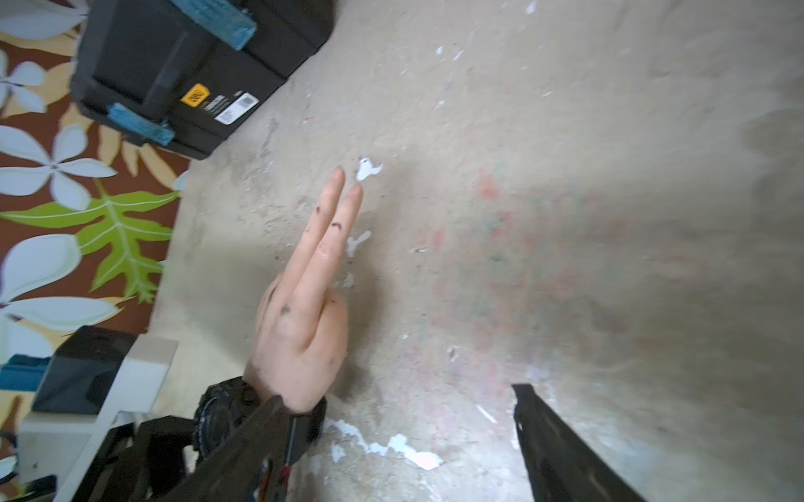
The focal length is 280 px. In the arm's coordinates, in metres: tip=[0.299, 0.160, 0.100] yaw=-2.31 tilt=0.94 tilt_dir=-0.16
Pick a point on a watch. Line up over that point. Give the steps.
Watch: at (218, 413)
Where the gripper would land: (494, 381)
Error right in the image ~ -0.146 m
Error up in the image ~ -0.022 m
Image right, in the arm's axes = (cos(yaw), sin(yaw)) = (cos(-2.31), sin(-2.31)) = (-0.674, -0.739)
Image up, in the arm's axes = (-sin(yaw), cos(yaw)) = (0.739, -0.674)
Move = error right * image right + error up * image up = -0.146 * (-0.674, -0.739) + (-0.022) * (0.739, -0.674) = (0.082, 0.123) m
New position = tip + move = (0.299, 0.160) + (0.082, 0.123) = (0.381, 0.283) m
Distance to move = sqrt(0.082**2 + 0.123**2) = 0.148 m
Lined up before moving (within 0.02 m)? 0.148 >= 0.02, so no
